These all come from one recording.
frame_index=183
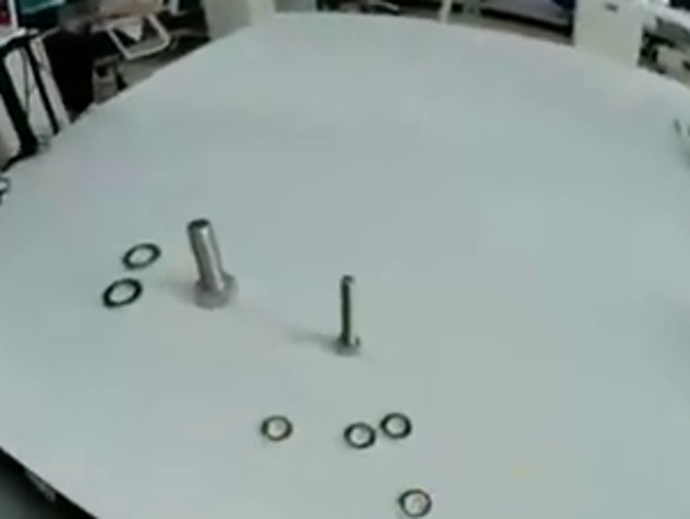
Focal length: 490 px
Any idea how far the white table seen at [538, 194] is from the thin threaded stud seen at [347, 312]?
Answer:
roughly 0.29 m
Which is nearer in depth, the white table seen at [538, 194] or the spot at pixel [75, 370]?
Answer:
the spot at pixel [75, 370]
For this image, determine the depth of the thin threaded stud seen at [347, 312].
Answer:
roughly 0.30 m
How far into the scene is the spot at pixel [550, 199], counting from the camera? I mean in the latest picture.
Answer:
roughly 0.47 m
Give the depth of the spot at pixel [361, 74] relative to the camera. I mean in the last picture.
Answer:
roughly 0.75 m
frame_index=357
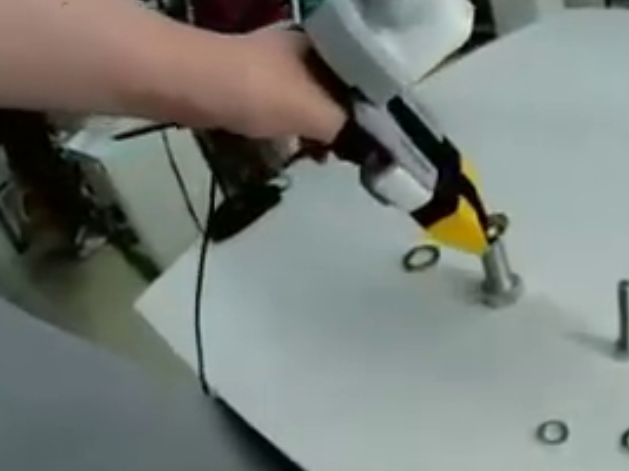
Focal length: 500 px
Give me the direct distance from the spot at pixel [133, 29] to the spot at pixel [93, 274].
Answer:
roughly 3.09 m
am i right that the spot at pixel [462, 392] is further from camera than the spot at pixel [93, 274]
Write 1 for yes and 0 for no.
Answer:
0
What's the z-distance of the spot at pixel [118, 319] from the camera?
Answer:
roughly 2.28 m
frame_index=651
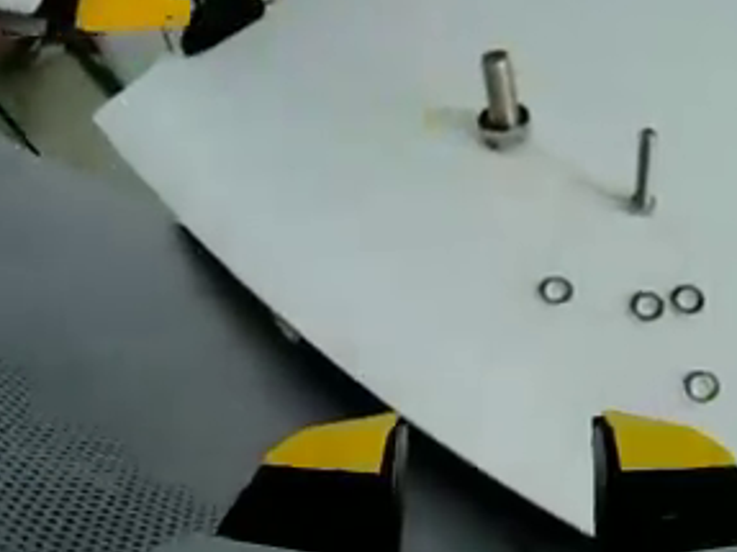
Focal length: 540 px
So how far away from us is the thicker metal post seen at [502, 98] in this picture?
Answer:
roughly 0.32 m
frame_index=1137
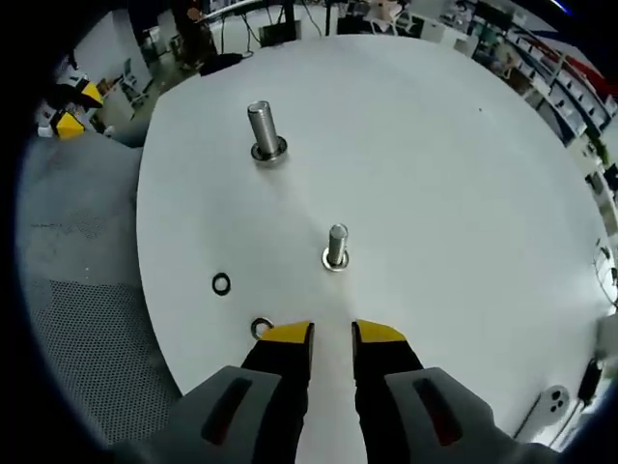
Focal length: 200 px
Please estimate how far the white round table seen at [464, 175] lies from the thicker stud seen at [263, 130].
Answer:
roughly 0.22 m
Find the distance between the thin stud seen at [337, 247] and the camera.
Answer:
roughly 0.12 m
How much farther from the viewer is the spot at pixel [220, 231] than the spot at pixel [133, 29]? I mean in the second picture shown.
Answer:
roughly 0.44 m
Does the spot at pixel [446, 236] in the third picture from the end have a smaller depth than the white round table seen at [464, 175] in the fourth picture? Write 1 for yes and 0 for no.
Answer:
0
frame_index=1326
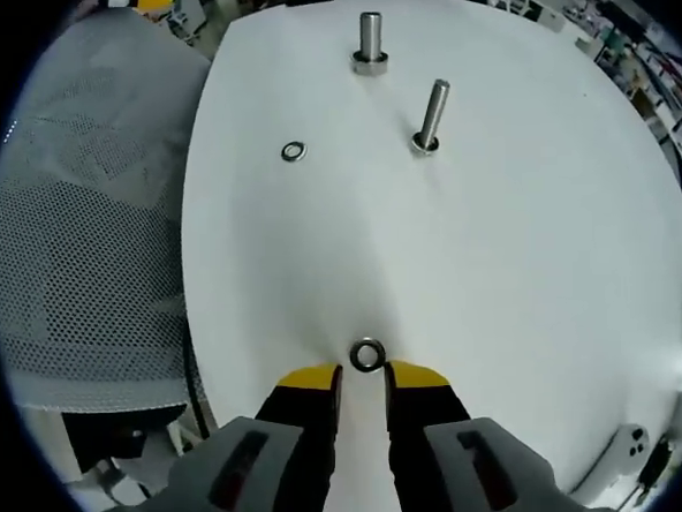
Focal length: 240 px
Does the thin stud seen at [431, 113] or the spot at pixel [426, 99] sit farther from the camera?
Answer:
the spot at pixel [426, 99]
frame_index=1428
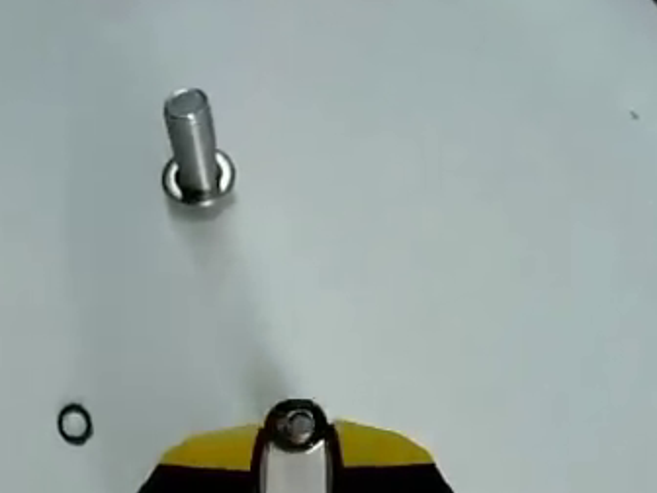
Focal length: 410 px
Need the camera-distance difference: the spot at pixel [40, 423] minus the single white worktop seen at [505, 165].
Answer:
roughly -0.11 m
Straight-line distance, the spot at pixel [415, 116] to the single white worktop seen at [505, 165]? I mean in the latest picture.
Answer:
roughly 0.07 m
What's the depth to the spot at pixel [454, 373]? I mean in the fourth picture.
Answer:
roughly 0.12 m
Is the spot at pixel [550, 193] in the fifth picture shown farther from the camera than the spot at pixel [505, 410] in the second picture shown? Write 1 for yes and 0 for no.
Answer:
0
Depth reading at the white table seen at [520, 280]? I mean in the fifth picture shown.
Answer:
roughly 0.13 m
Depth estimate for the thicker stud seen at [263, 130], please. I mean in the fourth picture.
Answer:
roughly 0.15 m
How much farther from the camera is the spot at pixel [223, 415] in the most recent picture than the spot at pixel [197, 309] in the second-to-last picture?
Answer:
0.02 m
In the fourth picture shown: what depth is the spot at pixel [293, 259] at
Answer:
roughly 0.16 m
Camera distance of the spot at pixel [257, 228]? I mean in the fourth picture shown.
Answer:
roughly 0.17 m
